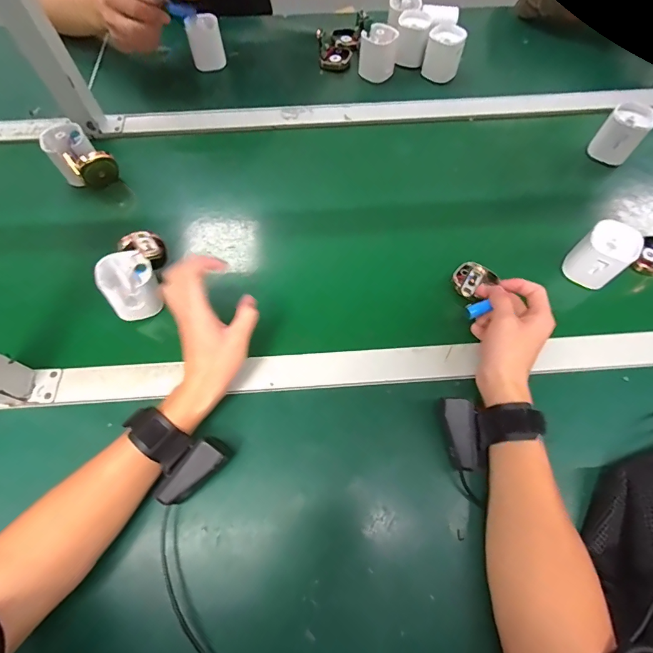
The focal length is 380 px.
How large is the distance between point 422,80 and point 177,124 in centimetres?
45.0

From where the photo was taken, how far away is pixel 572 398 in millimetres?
427

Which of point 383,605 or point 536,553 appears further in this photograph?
point 383,605

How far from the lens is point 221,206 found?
58.0cm

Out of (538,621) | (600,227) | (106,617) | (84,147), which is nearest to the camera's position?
(538,621)

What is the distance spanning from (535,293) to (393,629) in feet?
1.16

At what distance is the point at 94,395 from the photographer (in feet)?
1.38

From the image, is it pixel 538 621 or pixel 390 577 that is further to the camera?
pixel 390 577

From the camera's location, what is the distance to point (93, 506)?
32.8cm

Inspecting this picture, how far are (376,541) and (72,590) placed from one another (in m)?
0.27

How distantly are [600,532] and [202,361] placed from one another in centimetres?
40.8

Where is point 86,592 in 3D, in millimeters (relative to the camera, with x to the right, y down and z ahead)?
(-216, 238, 338)

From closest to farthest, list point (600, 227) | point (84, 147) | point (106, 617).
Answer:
point (106, 617) < point (600, 227) < point (84, 147)

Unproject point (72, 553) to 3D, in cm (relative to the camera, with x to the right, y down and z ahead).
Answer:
(-21.2, 19.0, 31.5)

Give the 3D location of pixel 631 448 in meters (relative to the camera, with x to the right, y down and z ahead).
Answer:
(0.323, 0.130, 0.400)

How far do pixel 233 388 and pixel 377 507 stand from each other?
195mm

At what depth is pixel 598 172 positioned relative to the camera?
0.62m

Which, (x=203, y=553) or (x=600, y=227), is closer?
(x=203, y=553)

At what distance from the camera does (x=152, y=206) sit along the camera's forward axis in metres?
0.56

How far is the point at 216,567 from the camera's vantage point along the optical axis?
35.7 centimetres

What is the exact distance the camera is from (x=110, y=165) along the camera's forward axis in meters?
0.55

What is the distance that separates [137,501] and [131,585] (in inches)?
3.01

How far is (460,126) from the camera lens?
62.3 cm
